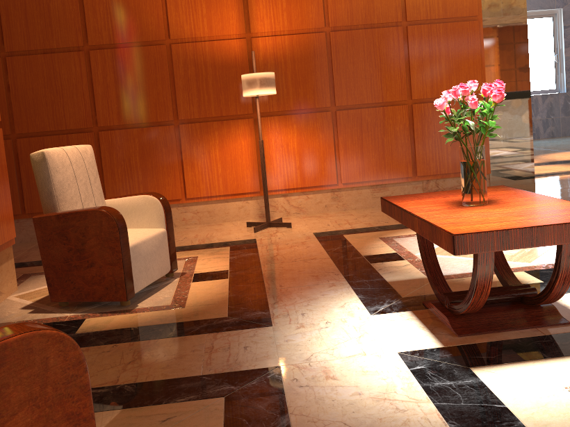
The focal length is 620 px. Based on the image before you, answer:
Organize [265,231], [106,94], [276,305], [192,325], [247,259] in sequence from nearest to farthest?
[192,325] < [276,305] < [247,259] < [265,231] < [106,94]

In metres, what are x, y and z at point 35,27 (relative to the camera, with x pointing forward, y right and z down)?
(5.89, -2.44, -1.81)

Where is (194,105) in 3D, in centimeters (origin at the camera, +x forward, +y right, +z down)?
(613, -91, -109)

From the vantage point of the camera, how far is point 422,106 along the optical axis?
249 inches

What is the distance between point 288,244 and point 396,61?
7.98ft

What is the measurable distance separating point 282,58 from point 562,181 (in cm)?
362

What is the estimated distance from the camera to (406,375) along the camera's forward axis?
7.96 feet

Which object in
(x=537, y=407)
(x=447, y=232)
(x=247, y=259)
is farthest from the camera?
(x=247, y=259)

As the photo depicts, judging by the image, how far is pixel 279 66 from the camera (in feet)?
20.2

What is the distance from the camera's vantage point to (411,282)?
3671 millimetres

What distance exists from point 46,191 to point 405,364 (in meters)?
2.40

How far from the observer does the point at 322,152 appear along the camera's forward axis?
20.7ft

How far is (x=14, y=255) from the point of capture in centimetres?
560

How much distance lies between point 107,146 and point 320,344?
4028 mm

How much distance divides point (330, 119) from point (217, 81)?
1.21 metres

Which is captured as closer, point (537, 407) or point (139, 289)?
point (537, 407)

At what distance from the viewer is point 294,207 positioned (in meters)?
6.42

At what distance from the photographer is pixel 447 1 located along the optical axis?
20.3ft

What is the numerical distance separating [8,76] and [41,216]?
2928 mm

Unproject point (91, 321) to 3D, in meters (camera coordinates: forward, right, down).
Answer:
(3.46, -1.08, 0.60)

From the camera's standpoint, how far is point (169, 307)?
3.58m

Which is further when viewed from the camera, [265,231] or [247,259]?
[265,231]

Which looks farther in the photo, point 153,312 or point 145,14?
point 145,14
